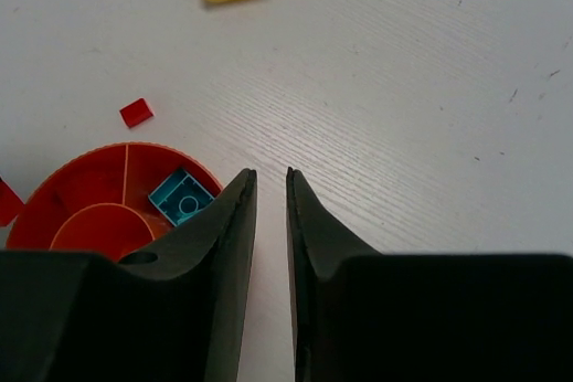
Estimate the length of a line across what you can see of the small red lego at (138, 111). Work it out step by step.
Real size ≈ 2.5 cm
Edge pixels: (123, 120), (148, 106)
Apparent size = √((148 - 123)² + (120 - 106)²) = 29 px
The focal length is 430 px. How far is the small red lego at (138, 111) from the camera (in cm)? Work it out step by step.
Distance from the camera = focal length · real size / apparent size = 430 · 2.5 / 29 = 37.1 cm
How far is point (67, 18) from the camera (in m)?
0.42
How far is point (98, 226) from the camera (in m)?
0.26
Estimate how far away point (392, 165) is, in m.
0.36
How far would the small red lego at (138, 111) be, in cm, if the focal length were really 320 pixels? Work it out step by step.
Distance from the camera = focal length · real size / apparent size = 320 · 2.5 / 29 = 27.6 cm
